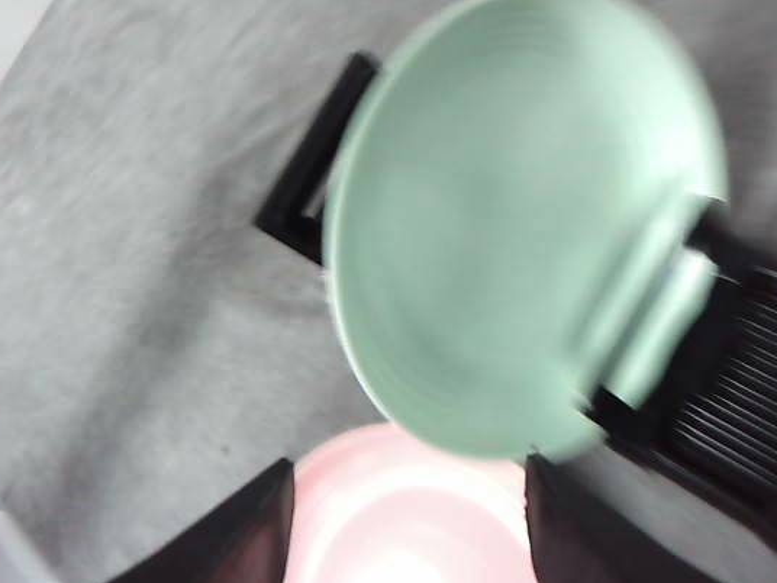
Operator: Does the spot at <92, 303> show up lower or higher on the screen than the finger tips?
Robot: higher
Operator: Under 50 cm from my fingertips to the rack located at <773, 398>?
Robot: yes
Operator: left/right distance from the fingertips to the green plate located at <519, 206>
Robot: 5.0 cm right
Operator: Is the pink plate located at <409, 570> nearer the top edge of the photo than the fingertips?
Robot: no
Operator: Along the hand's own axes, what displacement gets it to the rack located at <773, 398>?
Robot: 16.6 cm right, then 6.8 cm down, then 16.1 cm forward
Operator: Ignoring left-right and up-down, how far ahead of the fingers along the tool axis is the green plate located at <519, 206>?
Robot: roughly 18.4 cm
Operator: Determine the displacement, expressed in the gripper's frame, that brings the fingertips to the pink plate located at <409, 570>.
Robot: 0.1 cm right, then 18.0 cm down, then 17.5 cm forward
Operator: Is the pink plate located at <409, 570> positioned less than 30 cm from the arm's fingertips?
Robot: yes
